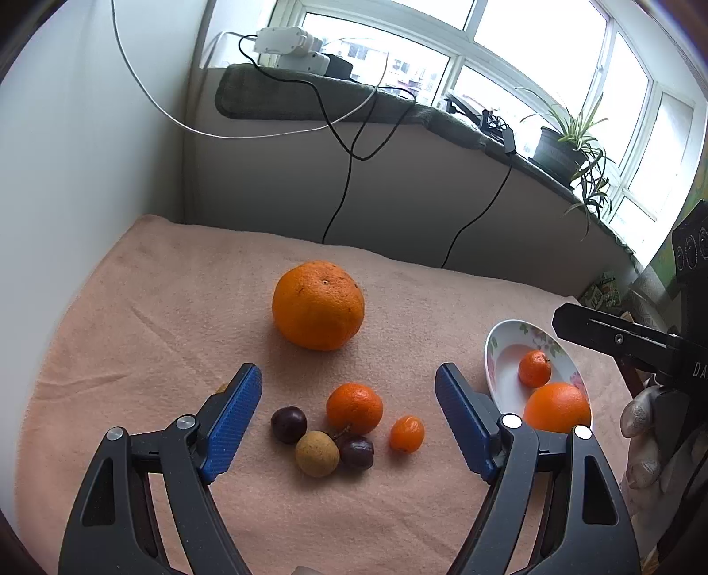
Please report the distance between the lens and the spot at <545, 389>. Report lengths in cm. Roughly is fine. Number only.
18

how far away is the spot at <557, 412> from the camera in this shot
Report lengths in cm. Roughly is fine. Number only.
15

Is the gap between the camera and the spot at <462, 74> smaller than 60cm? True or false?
False

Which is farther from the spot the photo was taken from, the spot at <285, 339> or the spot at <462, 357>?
spot at <462, 357>

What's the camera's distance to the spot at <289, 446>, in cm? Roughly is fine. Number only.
15

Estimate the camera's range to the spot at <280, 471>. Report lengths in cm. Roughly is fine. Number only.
14

